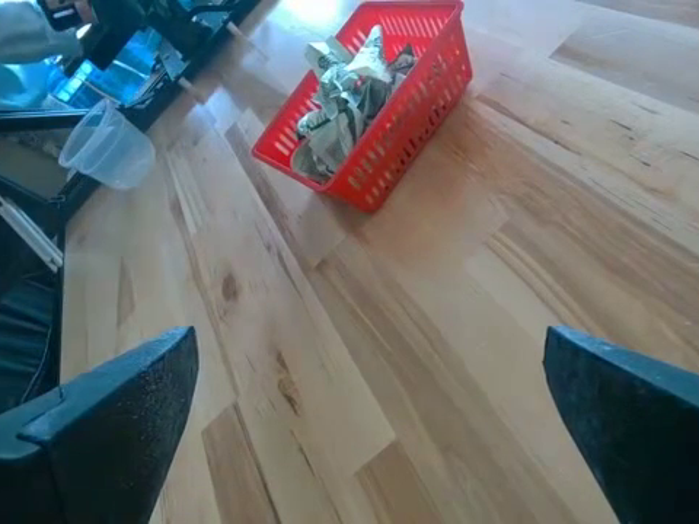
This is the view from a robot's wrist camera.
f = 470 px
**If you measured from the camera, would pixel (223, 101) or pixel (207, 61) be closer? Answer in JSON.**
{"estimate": "pixel (223, 101)"}

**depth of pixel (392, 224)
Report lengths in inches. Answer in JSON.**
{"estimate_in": 12.8}

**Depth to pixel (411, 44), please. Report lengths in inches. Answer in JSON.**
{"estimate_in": 13.9}

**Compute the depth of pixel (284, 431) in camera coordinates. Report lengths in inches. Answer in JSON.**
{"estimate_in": 11.7}

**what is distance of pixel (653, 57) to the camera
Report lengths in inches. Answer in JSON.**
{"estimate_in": 10.6}

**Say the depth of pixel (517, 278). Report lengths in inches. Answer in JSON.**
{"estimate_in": 10.0}

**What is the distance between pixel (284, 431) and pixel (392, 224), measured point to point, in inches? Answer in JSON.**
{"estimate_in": 6.0}

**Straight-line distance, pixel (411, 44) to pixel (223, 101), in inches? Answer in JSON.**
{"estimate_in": 12.2}

